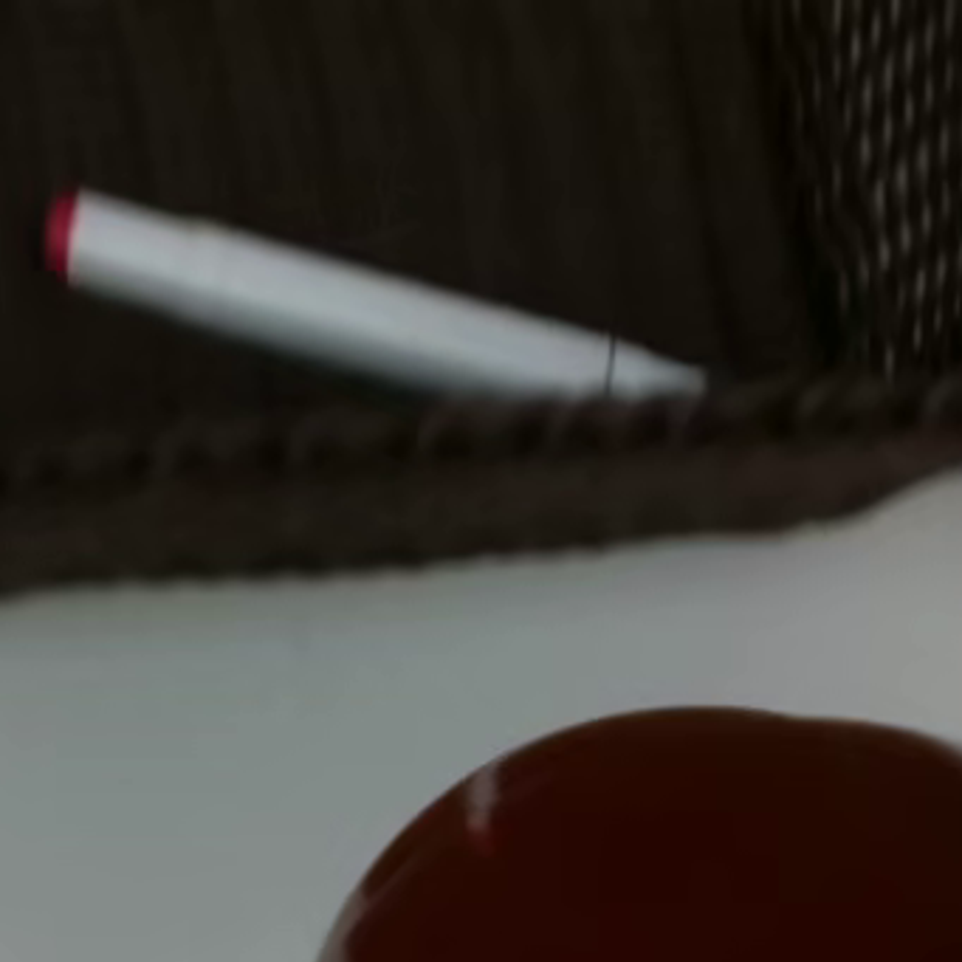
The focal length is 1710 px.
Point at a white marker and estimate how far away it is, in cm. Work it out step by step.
Pixel: (221, 280)
Endpoints: (356, 372), (384, 274)
Size in pixels = sqrt((384 - 356)^2 + (372 - 274)^2) = 102 px
Physical size ≈ 2.0 cm
Distance from the camera = focal length * physical size / size in pixels = 1710 * 2.0 / 102 = 33.5 cm
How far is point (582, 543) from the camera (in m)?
0.349
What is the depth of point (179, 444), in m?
0.241
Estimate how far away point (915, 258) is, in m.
0.358
